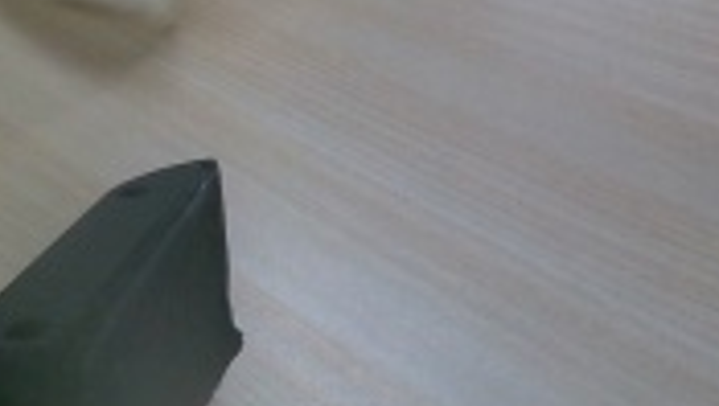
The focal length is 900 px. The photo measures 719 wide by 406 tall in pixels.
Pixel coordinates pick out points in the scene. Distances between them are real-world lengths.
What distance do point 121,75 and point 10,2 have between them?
0.191 ft

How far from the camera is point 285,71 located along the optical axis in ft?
0.710

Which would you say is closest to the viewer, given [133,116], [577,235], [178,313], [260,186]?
[178,313]

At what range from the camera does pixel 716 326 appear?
147mm

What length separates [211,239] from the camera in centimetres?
9.6

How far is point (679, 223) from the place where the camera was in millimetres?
162

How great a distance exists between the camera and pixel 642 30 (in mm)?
197

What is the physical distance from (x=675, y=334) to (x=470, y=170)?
0.180 feet

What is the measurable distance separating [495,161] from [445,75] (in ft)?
0.099

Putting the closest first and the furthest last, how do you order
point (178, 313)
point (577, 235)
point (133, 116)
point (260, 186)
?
point (178, 313), point (577, 235), point (260, 186), point (133, 116)

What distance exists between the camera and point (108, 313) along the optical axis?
2.84 inches

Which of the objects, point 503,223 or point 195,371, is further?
point 503,223

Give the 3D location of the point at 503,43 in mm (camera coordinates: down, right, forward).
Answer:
(-37, 34, 205)

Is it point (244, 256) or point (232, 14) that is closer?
point (244, 256)

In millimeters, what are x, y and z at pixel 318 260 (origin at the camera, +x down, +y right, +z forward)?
(11, -7, 177)

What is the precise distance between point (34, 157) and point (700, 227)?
149mm

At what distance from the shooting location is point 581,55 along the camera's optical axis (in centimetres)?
19.6

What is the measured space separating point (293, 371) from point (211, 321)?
0.225 ft

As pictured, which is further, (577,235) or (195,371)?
(577,235)

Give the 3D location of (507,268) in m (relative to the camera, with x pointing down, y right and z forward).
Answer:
(0.012, 0.028, 0.165)

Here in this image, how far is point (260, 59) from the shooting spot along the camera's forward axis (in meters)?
0.222

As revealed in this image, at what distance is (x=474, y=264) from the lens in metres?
0.167

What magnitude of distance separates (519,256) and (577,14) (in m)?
0.071
